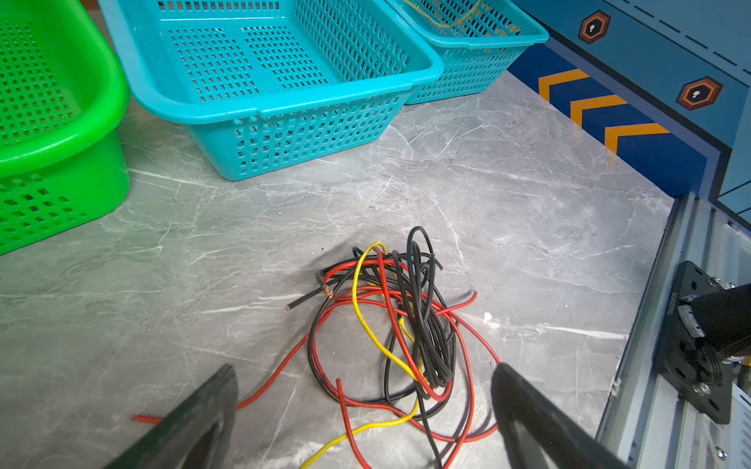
Is the end effector offset to the right relative to the green basket at 63,88?

Yes.

Is the teal basket at 481,46 left or right of the fingertips from this viewpoint?

right

In this image, which way should the gripper move vertically to get farther from the green basket at 63,88? Answer up or down.

down

